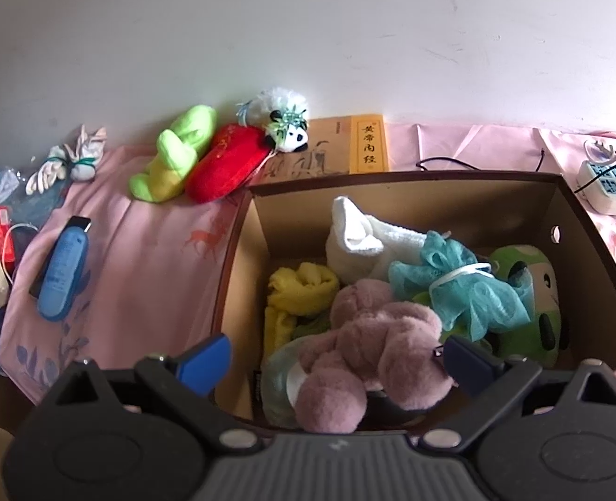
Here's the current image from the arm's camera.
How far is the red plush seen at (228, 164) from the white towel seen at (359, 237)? Approx. 10.9 inches
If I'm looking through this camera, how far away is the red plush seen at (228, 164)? Approx. 18.7 inches
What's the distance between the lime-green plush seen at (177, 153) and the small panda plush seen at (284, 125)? Approx. 6.5 inches
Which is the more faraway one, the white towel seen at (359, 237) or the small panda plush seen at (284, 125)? The small panda plush
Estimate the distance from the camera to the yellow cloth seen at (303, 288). Approx. 12.5 inches
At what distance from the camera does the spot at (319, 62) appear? Approx. 19.5 inches
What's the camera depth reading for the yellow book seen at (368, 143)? Approx. 19.9 inches
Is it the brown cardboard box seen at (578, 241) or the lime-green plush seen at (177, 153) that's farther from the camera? The lime-green plush
